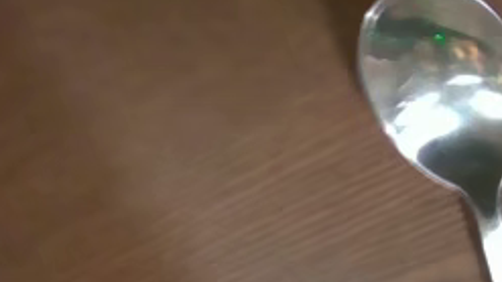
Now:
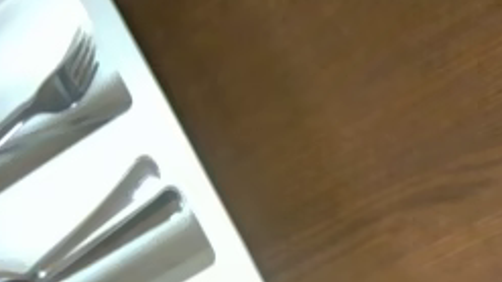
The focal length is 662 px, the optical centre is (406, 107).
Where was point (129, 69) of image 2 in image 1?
out of view
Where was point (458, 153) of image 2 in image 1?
[426, 256]
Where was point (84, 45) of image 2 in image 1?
out of view
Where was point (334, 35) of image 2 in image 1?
[154, 27]
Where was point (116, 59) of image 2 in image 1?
out of view
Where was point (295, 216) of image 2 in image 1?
out of view
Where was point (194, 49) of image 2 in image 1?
out of view
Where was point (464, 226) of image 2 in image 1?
out of view
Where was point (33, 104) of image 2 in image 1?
out of view
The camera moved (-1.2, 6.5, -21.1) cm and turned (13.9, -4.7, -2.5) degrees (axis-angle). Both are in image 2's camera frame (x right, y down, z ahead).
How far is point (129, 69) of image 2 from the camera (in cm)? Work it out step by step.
Same point in image 1: out of view, so can't triangulate
Depth ≈ 37.5 cm
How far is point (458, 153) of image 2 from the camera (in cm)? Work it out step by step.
Same point in image 1: (426, 256)
Lens distortion: small
Without the rotation = (426, 256) rotated by (-13.9, 4.7, 2.5) degrees = (474, 442)
Shift in y = 442 - 153 = 289 px
Pixels from centre = 442 - 107 = 335 px
Depth = (focal length · move down - pixels from centre · move ahead) / shift = (662 · 6.5 - 335 · (-21.1)) / 289 = (4303 - (-7068.5)) / 289 = 11371.5 / 289 = 39.3 cm
